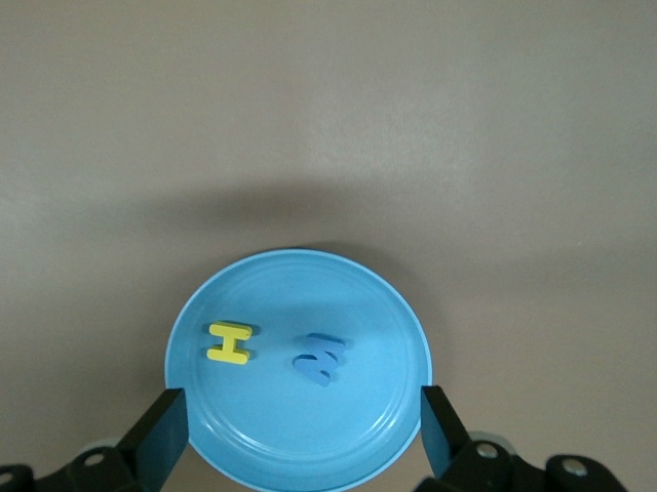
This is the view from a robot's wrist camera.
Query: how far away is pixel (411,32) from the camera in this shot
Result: 27.4 cm.
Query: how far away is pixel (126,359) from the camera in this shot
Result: 31.7 cm.
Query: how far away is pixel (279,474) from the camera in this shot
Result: 31.3 cm.
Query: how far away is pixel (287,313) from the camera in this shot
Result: 30.3 cm.
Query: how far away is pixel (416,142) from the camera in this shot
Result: 28.6 cm.
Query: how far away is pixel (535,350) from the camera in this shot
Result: 31.0 cm.
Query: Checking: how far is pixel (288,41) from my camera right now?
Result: 27.7 cm.
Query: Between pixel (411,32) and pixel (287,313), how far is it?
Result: 22.1 cm.
